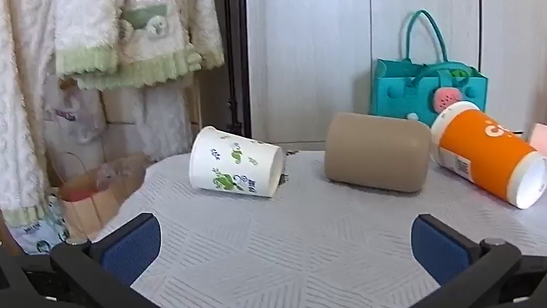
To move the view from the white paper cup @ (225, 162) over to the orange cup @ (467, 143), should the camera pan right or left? Right
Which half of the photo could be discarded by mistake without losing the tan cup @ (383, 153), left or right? Left
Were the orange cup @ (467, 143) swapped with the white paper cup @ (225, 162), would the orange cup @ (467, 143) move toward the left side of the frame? Yes
